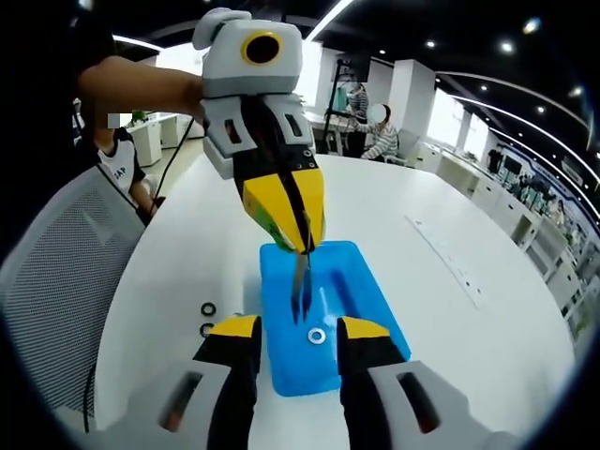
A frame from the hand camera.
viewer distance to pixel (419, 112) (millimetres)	3055
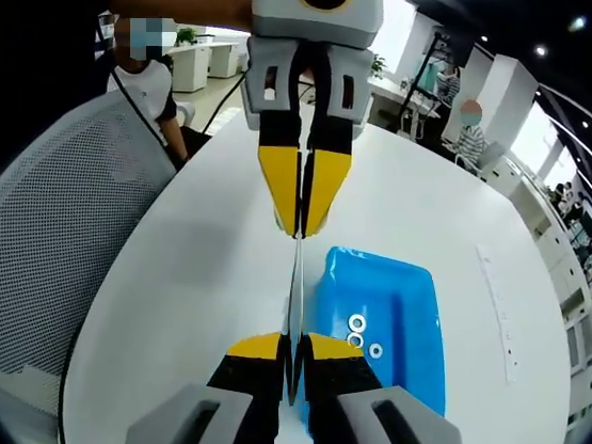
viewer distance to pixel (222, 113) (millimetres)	2139
